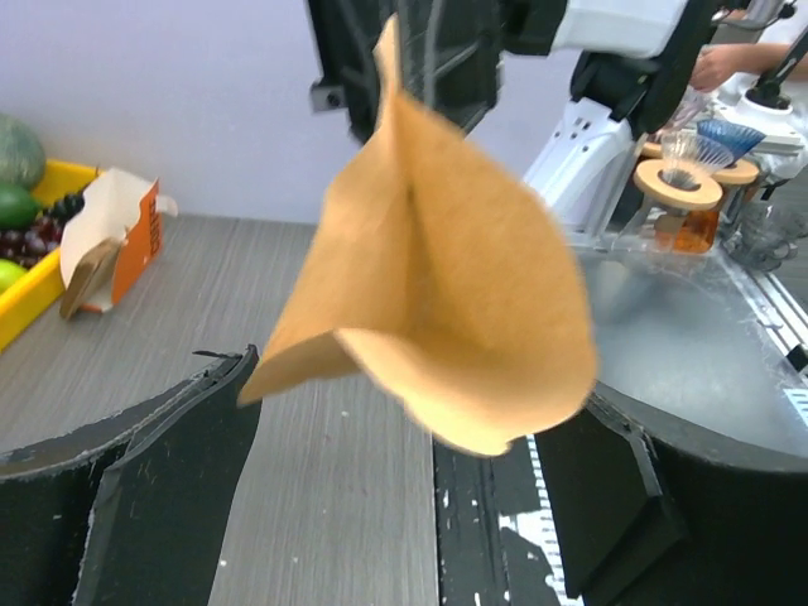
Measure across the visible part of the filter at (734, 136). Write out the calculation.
True span ≈ 7.3 cm
Endpoints: (713, 118), (751, 150)
Span in the image = √((751 − 713)² + (150 − 118)²) = 50 px
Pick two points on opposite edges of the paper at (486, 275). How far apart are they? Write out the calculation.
True span ≈ 5.3 cm
Endpoints: (323, 212), (588, 316)
Span in the image = √((588 − 323)² + (316 − 212)²) = 285 px
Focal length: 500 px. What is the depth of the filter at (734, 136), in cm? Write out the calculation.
Depth = focal length × true span / span in the image = 500 × 7.3 / 50 = 73.0 cm
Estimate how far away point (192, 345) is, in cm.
59.8
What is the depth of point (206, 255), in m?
0.719
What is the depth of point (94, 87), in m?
0.689
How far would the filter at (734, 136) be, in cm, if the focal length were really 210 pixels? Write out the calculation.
Depth = focal length × true span / span in the image = 210 × 7.3 / 50 = 30.7 cm
